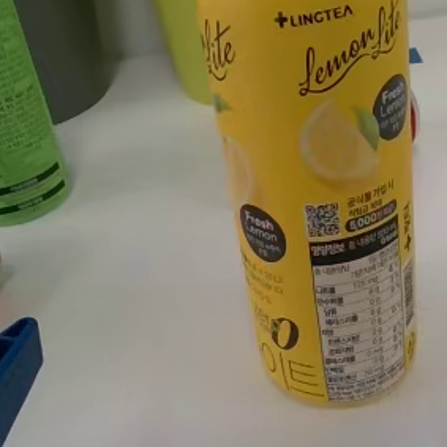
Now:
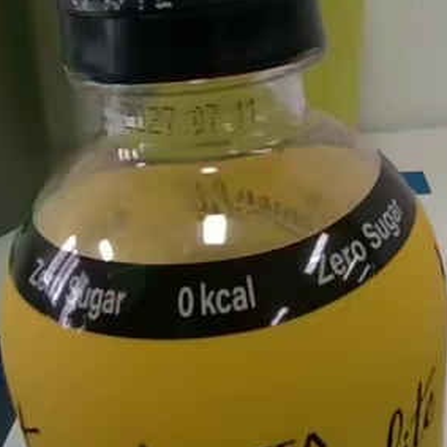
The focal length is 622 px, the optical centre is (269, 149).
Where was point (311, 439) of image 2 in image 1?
[347, 8]
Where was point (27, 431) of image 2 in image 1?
[221, 34]
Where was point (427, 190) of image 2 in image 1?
[419, 59]
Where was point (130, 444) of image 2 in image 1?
[274, 13]
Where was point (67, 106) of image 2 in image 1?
[110, 16]
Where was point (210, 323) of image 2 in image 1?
out of view
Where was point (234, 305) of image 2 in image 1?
out of view
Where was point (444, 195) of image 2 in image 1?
[434, 62]
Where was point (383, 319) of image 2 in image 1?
out of view
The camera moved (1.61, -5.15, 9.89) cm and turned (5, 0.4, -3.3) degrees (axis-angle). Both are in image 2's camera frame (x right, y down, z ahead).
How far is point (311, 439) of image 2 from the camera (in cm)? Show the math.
Match in image 1: (347, 8)
Lens distortion: small
Without the rotation = (347, 8) rotated by (-5, -0.4, 3.3) degrees = (348, 69)
Disparity in y = 69 - 439 = -370 px
Pixels from centre = 69 - 149 = -80 px
Depth = (focal length * move down - pixels from centre * move ahead) / disparity = (622 * (-5.15) - (-80) * 9.89) / (-370) = (-3203.3 - (-791.2)) / (-370) = -2412.1 / (-370) = 6.5 cm
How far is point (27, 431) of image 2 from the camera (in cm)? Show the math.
Match in image 1: (221, 34)
Lens distortion: small
Without the rotation = (221, 34) rotated by (-5, -0.4, 3.3) degrees = (222, 87)
Disparity in y = 87 - 431 = -344 px
Pixels from centre = 87 - 149 = -62 px
Depth = (focal length * move down - pixels from centre * move ahead) / disparity = (622 * (-5.15) - (-62) * 9.89) / (-344) = (-3203.3 - (-613.18)) / (-344) = -2590.12 / (-344) = 7.5 cm
